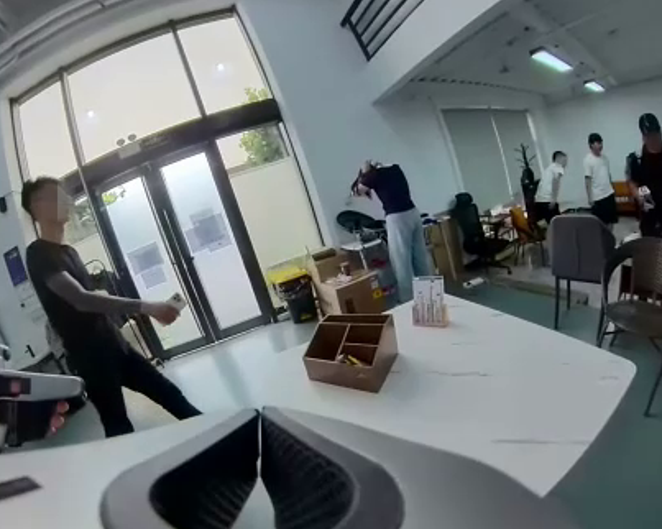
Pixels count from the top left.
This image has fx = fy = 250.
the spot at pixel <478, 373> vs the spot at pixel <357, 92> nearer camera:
The spot at pixel <478, 373>.
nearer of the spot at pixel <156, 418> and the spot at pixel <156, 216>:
The spot at pixel <156, 418>.
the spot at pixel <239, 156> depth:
290 cm.
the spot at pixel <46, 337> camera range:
160 cm.
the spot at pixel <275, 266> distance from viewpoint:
313 cm.
